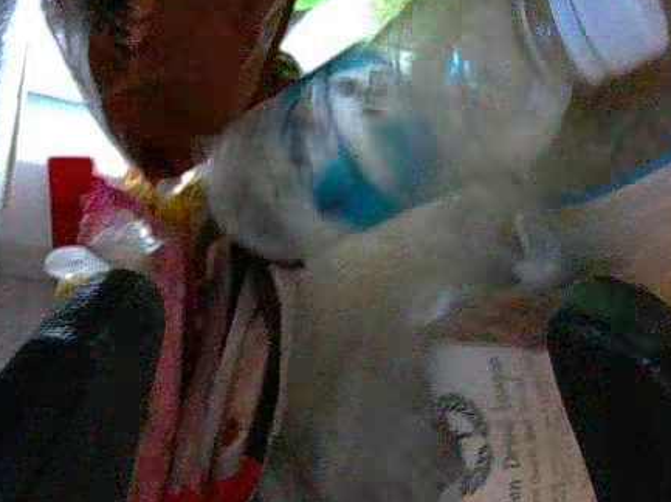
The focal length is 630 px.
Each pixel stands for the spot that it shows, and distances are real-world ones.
- What distance is there between pixel (75, 363) and pixel (115, 375)? Use a full sentence.
- The real-world distance between pixel (75, 363) and pixel (115, 375) is approximately 8 mm.
- How far is pixel (617, 344) away from pixel (654, 436)? Use a full sentence.
- The distance of pixel (617, 344) from pixel (654, 436) is about 12 mm.
- Tell me the distance from the camera to pixel (93, 464). Use a full sentence.
- Pixel (93, 464) lies at roughly 69 mm from the camera.
- Please give distance of pixel (93, 464) from pixel (127, 273). Use a full sentence.
- Between pixel (93, 464) and pixel (127, 273), the distance is 35 mm.
- I'm checking: pixel (654, 436) further than 130 mm from the camera?
- Nope.
- Less than 40 mm from the camera: is that where pixel (617, 344) is?
- Nope.
